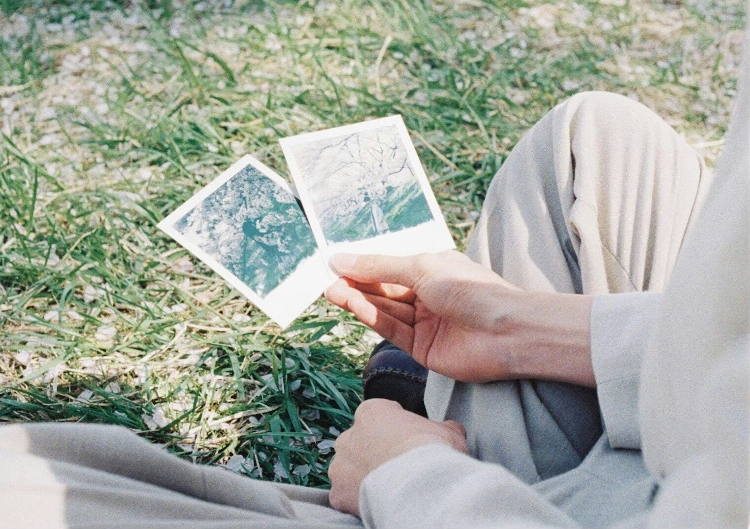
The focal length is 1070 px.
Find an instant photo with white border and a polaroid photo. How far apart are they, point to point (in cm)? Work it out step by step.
Instant photo with white border: pixel (367, 189), depth ≈ 79.2 cm
Polaroid photo: pixel (254, 239), depth ≈ 77.7 cm
Difference in the image plane ≈ 8.9 cm
Depth difference = 79.2 − 77.7 = 1.5 cm
Distance = √(difference in the image plane² + depth difference²) = √(8.9² + 1.5²) = 9.0 cm
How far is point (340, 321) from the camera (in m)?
0.796
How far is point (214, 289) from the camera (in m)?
0.823
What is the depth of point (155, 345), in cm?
77.2
